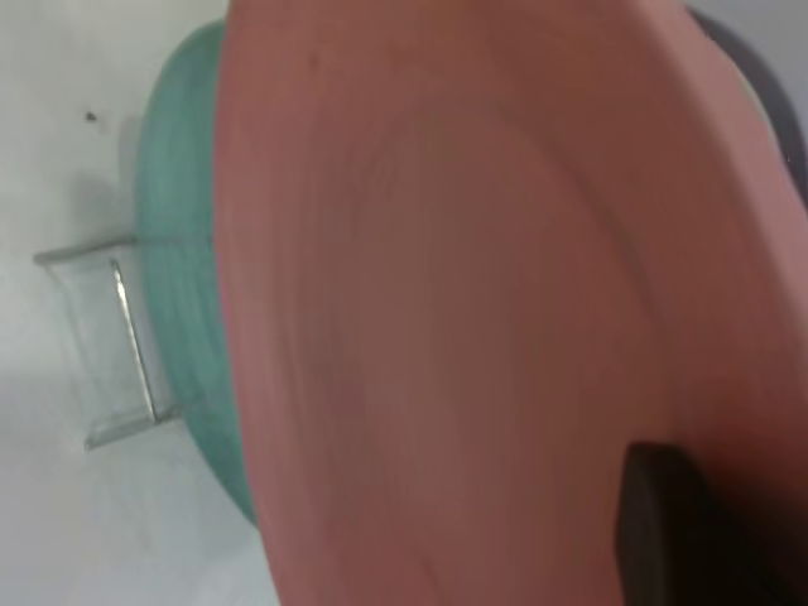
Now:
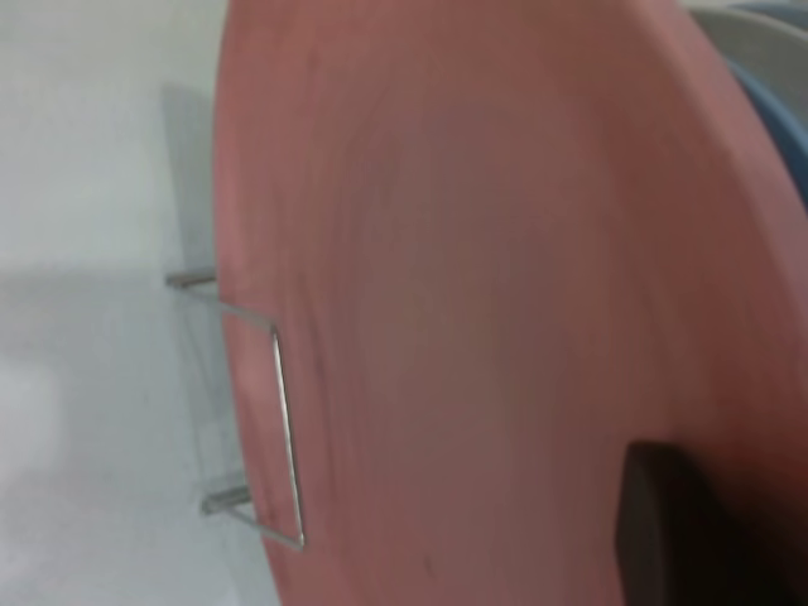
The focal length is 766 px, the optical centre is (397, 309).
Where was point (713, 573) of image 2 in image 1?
on the gripper
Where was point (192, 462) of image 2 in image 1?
[74, 409]
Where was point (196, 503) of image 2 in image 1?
[78, 441]
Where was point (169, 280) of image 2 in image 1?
[37, 259]
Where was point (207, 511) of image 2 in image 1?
[91, 446]
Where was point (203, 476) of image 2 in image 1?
[86, 420]
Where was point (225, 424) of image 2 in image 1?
[100, 376]
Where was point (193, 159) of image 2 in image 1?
[52, 159]
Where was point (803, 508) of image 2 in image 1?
on the gripper
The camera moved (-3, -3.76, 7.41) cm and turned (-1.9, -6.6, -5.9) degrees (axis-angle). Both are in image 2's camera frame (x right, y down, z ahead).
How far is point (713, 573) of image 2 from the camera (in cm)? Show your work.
Match in image 1: it moves with the camera, so can't triangulate
Depth by eye ≈ 8.8 cm
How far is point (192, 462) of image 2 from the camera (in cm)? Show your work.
Match in image 1: (74, 409)
Lens distortion: small
Without the rotation = (74, 409) rotated by (1.9, 6.6, 5.9) degrees = (167, 352)
Disparity in y = 352 − 462 = -110 px
Pixels from centre = 352 − 309 = 43 px
Depth = (focal length × move down − pixels from centre × move ahead) ÷ disparity = (766 × (-3.76) − 43 × 7.41) ÷ (-110) = (-2880.16 − 318.63) ÷ (-110) = -3198.79 ÷ (-110) = 29.1 cm
